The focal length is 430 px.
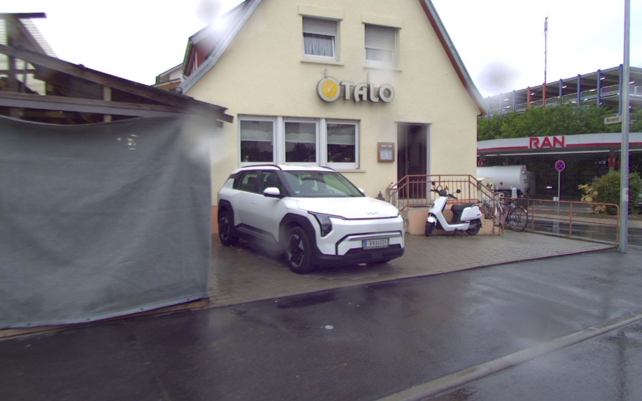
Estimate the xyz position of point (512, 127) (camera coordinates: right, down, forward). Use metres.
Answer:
(24.87, -9.17, 56.44)

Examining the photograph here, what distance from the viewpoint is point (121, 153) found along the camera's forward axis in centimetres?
413

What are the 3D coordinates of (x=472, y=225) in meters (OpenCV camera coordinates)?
(3.81, 0.60, 10.93)

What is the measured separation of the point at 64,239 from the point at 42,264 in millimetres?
263

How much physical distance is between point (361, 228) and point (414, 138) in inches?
317

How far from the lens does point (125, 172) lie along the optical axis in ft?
13.5

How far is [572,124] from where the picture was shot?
4866cm

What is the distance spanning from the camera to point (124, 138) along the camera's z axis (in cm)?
415

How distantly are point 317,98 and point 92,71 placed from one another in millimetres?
7533

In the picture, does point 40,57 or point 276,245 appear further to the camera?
point 276,245

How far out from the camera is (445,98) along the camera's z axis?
41.3ft

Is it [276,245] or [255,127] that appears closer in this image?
[276,245]

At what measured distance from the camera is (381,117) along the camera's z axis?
466 inches

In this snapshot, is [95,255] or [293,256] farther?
[293,256]

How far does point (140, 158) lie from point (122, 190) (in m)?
0.34

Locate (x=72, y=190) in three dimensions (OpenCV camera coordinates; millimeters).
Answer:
(-2261, -86, 3903)

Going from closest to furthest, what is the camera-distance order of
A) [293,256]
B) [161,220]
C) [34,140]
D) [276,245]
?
[34,140] < [161,220] < [293,256] < [276,245]

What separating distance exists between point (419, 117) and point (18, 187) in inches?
408

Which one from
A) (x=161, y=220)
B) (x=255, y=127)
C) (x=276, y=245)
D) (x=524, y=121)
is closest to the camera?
(x=161, y=220)

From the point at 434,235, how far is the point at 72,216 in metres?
8.72

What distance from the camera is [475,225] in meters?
11.0

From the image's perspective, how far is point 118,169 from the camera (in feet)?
13.5

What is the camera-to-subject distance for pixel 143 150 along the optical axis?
4218 mm
